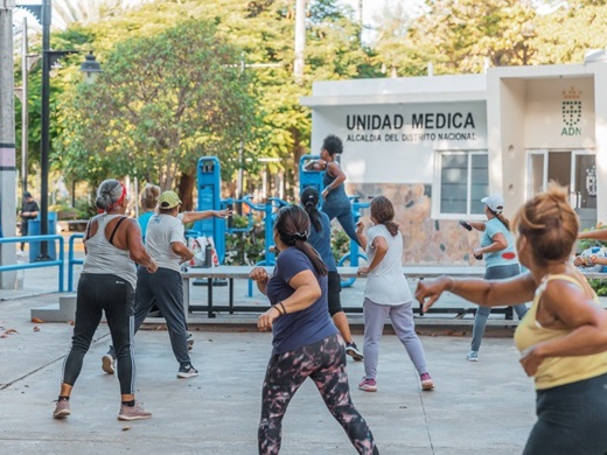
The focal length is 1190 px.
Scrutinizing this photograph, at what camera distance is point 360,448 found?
229 inches

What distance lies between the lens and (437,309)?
13.3 m

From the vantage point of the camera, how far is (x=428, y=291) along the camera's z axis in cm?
419

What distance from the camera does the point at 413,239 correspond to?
27064 millimetres

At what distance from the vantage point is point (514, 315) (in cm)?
1286

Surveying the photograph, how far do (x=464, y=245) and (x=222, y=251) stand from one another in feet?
32.0

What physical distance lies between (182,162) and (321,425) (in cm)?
2587

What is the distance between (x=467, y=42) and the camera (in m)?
42.9

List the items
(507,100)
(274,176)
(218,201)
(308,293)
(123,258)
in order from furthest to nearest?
1. (274,176)
2. (507,100)
3. (218,201)
4. (123,258)
5. (308,293)

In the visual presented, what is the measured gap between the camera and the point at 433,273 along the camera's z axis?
12.8 m

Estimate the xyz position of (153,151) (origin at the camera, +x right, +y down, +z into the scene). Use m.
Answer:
(-4.15, -2.11, 33.02)

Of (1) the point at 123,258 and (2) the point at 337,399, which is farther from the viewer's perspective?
(1) the point at 123,258

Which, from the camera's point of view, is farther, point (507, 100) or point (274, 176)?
point (274, 176)

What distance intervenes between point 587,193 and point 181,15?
1738 cm

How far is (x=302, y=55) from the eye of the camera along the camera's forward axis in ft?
128

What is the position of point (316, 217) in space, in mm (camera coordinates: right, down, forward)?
(111, -82, 9867)

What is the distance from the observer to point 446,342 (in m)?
12.3

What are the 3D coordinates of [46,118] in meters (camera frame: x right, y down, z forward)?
(-5.16, -2.19, 23.96)

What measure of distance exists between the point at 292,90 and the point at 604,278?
27.5 meters

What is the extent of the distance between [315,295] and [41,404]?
3.49 m

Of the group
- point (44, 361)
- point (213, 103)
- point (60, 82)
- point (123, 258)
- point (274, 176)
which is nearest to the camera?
point (123, 258)

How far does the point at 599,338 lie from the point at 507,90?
72.2 feet

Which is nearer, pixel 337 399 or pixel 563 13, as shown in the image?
pixel 337 399
